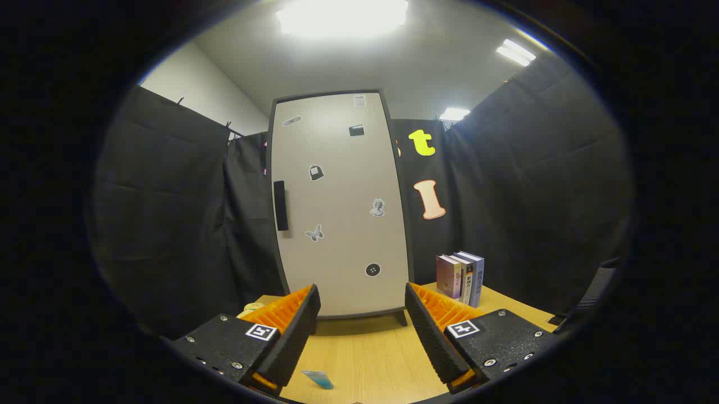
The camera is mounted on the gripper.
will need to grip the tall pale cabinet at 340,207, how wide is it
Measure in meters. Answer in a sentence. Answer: The true width of the tall pale cabinet at 340,207 is 0.326 m.
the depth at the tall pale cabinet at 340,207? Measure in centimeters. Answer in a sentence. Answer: The camera is separated from the tall pale cabinet at 340,207 by 45.5 cm.
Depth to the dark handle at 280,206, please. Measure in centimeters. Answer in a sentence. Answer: From the lens, the dark handle at 280,206 is about 43.5 cm away.
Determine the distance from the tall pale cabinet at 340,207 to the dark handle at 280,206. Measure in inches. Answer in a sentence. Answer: Measured in 3D, the distance from the tall pale cabinet at 340,207 to the dark handle at 280,206 is 6.1 in.
